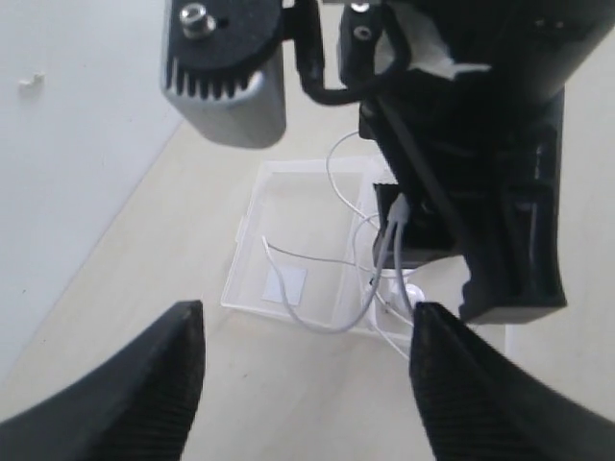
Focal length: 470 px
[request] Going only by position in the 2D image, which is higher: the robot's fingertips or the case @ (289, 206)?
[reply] the case @ (289, 206)
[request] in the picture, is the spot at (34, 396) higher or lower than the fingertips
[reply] lower
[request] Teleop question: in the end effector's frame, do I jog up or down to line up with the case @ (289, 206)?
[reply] down
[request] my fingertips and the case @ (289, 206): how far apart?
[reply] 230 millimeters
